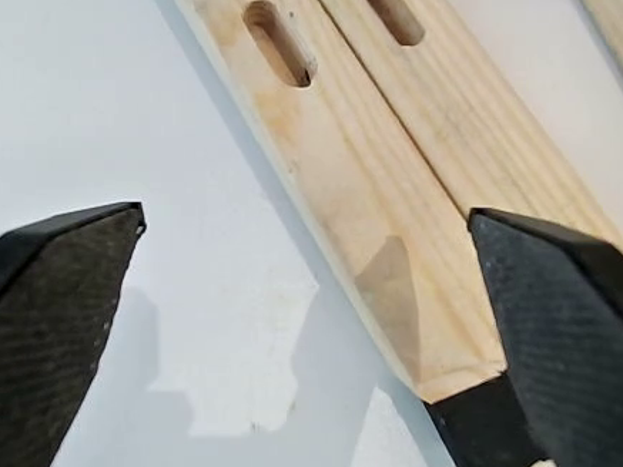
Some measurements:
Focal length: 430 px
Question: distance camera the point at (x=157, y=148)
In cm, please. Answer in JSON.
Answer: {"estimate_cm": 14.0}

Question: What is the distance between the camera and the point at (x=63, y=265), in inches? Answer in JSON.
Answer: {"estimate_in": 2.8}

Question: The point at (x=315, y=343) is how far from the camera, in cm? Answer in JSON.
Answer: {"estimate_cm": 13.5}

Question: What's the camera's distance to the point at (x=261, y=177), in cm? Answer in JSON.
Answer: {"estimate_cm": 14.5}

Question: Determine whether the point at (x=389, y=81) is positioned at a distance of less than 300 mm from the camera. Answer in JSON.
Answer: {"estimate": true}

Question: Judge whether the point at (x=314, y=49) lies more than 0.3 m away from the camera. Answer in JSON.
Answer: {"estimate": false}

